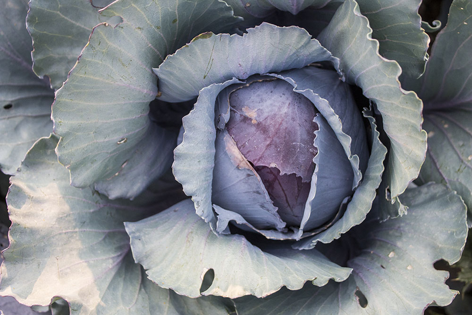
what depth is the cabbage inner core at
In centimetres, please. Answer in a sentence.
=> The camera's distance to the cabbage inner core comes out to 56.4 centimetres.
